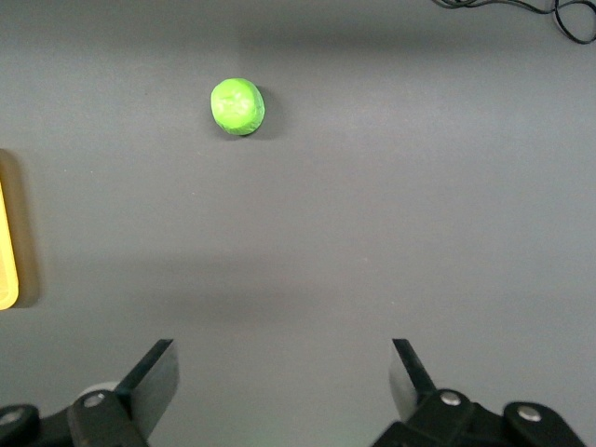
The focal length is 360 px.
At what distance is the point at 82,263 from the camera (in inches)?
23.17

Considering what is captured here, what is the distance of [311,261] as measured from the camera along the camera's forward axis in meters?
0.578

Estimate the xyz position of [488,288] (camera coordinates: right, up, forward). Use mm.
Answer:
(304, -102, 578)

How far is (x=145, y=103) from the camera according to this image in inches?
21.24

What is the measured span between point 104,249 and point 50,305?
0.144 meters

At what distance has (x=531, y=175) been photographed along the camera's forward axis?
0.544 meters

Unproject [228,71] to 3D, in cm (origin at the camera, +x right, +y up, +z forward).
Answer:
(-10.6, 22.6, 52.8)

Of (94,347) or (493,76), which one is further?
(94,347)

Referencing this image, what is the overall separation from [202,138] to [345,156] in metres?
0.220

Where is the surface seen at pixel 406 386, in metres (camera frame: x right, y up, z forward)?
(0.036, -0.055, 0.123)

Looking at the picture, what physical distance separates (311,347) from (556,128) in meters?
0.509

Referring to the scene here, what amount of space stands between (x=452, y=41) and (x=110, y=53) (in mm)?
499

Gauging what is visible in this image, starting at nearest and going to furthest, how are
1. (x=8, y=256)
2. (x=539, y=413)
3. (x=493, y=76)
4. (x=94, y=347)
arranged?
(x=539, y=413)
(x=493, y=76)
(x=8, y=256)
(x=94, y=347)

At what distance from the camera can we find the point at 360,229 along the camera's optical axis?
0.566 meters

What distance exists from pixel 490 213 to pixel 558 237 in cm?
11.6

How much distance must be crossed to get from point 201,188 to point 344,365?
1.234ft

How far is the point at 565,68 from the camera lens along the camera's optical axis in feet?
1.692

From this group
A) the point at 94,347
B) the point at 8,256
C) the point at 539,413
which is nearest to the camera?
the point at 539,413

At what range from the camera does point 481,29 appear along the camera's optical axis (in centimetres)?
50.9

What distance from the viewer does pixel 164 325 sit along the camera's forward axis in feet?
1.987

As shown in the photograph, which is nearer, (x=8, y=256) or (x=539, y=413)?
(x=539, y=413)

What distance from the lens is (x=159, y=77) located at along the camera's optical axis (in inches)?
20.95

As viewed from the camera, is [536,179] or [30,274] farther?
[30,274]
